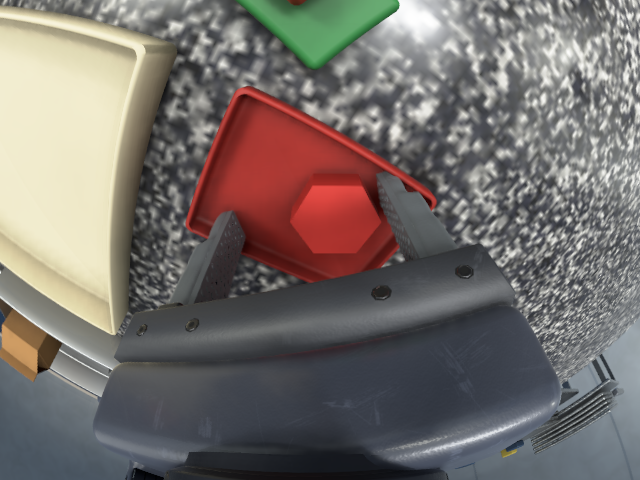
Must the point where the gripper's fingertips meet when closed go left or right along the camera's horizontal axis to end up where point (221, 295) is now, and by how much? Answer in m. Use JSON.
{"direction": "left", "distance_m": 0.037}

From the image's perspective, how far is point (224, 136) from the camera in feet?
0.424

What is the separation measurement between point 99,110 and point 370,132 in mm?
159

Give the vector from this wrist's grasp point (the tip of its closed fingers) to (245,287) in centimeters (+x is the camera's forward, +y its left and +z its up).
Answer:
(4.6, 4.8, -5.5)

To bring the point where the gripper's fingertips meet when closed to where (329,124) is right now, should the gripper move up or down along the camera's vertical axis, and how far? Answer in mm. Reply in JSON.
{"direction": "up", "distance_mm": 40}

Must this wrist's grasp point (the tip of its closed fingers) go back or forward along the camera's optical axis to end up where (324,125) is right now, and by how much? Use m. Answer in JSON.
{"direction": "back", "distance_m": 0.030}

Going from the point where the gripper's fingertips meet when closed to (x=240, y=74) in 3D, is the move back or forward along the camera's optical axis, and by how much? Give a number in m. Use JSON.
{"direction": "back", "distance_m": 0.039}

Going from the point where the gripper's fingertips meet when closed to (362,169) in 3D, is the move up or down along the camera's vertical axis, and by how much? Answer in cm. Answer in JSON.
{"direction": "up", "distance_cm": 1.9}

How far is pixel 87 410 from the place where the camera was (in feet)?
9.974

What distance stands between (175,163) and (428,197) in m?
0.145

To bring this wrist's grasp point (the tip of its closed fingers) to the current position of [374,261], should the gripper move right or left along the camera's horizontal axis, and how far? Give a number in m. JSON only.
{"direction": "right", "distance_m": 0.043}

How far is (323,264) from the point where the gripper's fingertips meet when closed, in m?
0.047

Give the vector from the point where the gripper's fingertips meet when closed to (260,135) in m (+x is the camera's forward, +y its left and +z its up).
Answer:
(-0.022, 0.023, 0.034)

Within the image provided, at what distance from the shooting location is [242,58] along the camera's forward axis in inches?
4.36

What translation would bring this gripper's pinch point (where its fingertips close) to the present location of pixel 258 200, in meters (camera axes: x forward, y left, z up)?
(0.000, 0.028, 0.004)

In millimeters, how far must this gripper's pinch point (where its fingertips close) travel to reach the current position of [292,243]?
30

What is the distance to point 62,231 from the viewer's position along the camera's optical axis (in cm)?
16.4

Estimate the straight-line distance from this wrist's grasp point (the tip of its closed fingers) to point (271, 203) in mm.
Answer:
20

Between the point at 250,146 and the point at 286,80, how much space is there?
0.128 ft

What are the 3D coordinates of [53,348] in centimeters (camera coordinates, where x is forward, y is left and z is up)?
(23.8, 37.4, -15.2)
